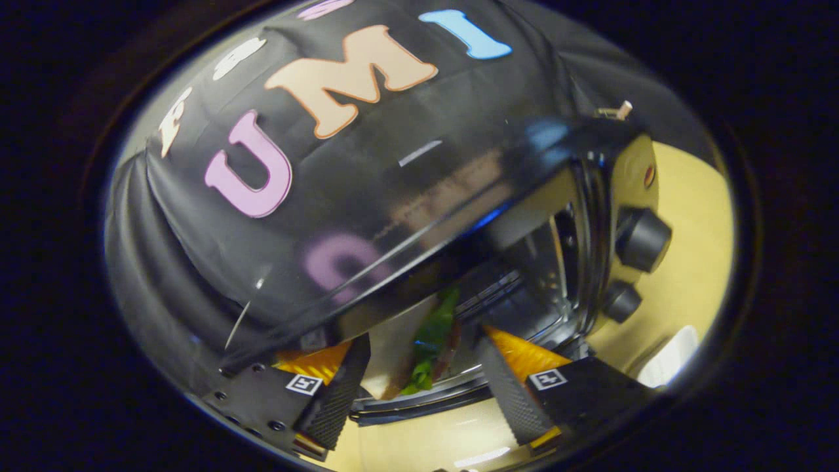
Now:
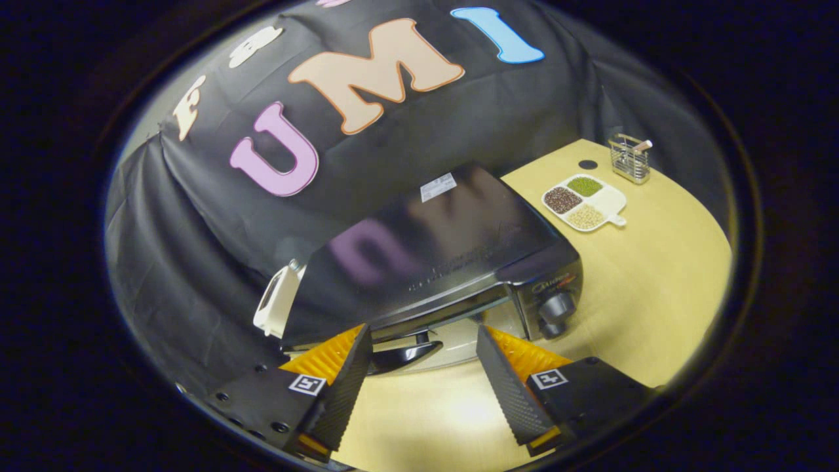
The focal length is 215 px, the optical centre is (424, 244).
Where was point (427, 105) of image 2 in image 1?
[402, 104]
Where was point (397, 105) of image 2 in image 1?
[372, 105]
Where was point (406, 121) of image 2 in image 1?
[382, 121]
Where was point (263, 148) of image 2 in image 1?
[236, 162]
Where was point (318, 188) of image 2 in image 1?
[292, 205]
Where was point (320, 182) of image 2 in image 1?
[294, 198]
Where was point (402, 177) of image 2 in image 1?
[380, 184]
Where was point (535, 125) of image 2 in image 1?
[514, 117]
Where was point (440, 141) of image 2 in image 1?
[418, 140]
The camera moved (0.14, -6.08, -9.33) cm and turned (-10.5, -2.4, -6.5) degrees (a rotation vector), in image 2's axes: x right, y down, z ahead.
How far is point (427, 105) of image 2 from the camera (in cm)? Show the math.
Match in image 1: (402, 104)
Lens distortion: too large to triangulate
Depth by eye ≈ 42.2 cm
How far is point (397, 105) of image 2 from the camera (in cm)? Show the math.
Match in image 1: (372, 105)
Lens distortion: too large to triangulate
Depth by eye ≈ 41.2 cm
